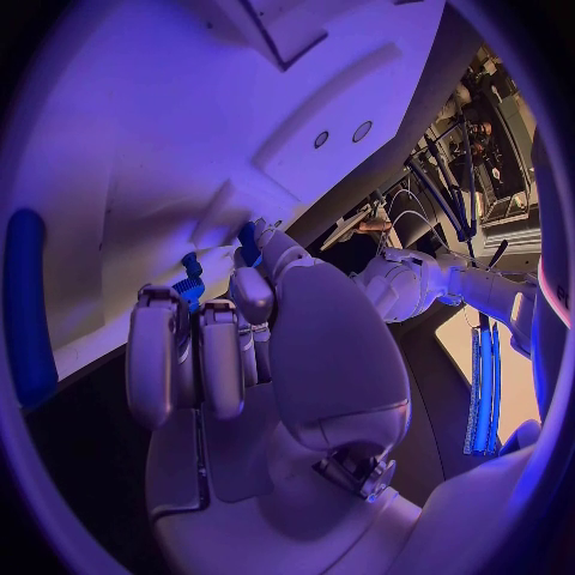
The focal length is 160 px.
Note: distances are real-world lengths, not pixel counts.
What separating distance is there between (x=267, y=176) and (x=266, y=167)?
0.019 m

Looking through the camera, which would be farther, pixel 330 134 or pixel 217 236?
pixel 217 236

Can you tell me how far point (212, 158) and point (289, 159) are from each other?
0.161 ft

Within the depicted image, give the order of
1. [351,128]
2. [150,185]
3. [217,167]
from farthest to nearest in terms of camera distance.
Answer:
1. [351,128]
2. [217,167]
3. [150,185]

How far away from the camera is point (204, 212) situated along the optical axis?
0.092 metres

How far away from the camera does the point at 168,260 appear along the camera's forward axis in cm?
10.2

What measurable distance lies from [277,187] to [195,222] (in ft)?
0.222

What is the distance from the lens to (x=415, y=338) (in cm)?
190.2

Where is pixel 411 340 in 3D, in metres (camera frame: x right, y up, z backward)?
(1.924, -0.640, -1.919)

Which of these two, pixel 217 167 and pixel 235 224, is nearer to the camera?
pixel 217 167

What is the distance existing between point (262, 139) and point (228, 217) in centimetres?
4.8

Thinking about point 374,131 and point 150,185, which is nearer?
point 150,185

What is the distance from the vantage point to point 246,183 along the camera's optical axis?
9.4 cm

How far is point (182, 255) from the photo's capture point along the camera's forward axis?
0.113 m

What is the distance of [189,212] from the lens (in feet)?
0.272

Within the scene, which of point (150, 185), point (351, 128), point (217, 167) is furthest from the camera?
point (351, 128)

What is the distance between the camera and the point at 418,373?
1.454 metres

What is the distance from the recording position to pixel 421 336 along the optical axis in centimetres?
184.3

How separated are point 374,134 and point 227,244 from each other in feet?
0.555

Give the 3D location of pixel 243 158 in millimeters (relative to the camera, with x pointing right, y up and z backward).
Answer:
(-22, 57, -77)

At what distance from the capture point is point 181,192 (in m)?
0.067

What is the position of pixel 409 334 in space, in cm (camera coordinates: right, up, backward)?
(198.5, -59.7, -204.7)

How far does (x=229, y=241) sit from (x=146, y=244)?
7.0cm
